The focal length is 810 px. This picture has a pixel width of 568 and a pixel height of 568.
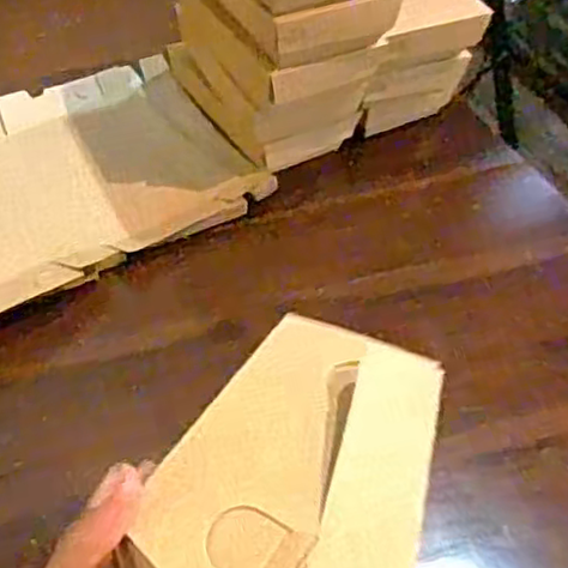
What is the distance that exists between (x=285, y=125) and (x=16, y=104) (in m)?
0.275

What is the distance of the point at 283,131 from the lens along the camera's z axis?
2.251ft

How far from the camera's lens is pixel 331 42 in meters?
0.609

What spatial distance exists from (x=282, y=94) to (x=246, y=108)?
6.0 centimetres

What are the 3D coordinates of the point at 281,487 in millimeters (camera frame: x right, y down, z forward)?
(-2, 54, 235)

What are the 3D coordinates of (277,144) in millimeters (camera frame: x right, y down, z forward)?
(-6, -123, 702)

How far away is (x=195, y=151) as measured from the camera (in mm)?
733

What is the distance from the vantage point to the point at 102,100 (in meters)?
0.777

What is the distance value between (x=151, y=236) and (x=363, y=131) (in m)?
0.234

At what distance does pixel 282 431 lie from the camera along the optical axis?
24.6 centimetres

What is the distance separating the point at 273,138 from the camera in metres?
0.695

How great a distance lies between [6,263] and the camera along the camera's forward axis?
0.627m

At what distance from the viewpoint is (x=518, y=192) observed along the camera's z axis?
669 mm

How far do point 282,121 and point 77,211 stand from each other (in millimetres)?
191

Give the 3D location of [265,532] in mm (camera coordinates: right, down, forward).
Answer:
(-6, 64, 228)

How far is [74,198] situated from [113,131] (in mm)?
98

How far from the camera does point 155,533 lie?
0.229 meters
